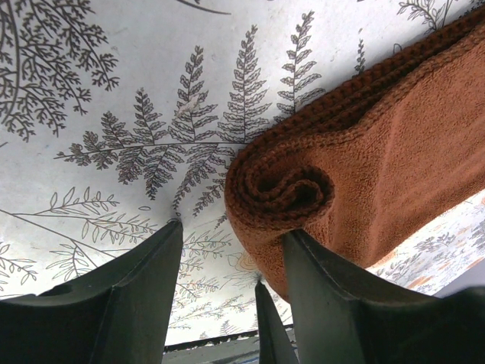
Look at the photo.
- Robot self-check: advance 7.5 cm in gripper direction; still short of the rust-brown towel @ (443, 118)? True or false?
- False
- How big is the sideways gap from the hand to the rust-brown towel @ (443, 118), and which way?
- Right by 10.1 cm
